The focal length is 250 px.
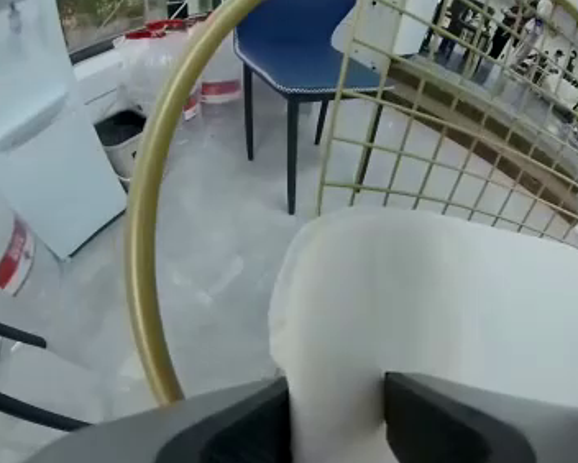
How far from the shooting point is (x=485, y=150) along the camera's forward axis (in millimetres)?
1249

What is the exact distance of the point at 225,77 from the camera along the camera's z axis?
0.945 m

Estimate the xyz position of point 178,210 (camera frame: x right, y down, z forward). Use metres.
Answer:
(-0.373, -0.073, 0.829)

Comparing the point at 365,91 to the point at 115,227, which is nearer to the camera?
the point at 365,91

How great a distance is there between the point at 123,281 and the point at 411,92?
1916mm

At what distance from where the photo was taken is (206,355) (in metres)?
0.556

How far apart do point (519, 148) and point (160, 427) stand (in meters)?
2.146

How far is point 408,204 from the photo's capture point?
3.081 feet

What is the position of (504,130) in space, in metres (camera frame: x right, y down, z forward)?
(1.458, -0.764, 1.300)

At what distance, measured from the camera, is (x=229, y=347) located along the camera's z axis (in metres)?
0.572

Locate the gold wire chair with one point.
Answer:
(142, 278)

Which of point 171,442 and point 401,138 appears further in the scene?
point 401,138

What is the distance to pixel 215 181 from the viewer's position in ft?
3.035

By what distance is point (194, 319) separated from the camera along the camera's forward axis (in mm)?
611

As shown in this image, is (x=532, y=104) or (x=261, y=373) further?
(x=532, y=104)

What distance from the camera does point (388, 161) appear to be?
110.4 cm

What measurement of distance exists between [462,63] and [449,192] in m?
2.144

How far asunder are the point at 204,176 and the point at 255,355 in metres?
0.672
